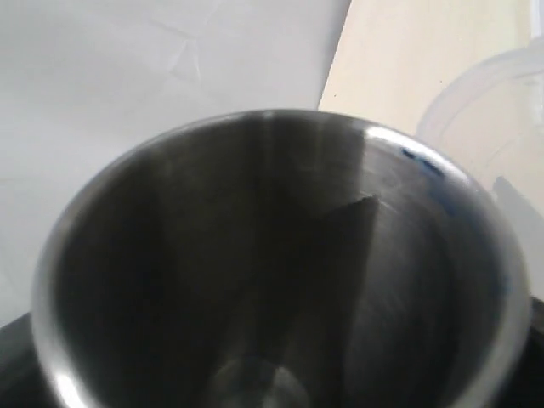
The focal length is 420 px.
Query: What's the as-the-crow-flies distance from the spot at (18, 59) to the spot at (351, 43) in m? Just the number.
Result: 0.352
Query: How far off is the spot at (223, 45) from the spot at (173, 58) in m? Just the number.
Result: 0.060
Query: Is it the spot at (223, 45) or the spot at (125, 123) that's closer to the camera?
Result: spot at (125, 123)
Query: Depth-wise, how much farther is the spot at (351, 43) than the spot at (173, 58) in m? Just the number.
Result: 0.091
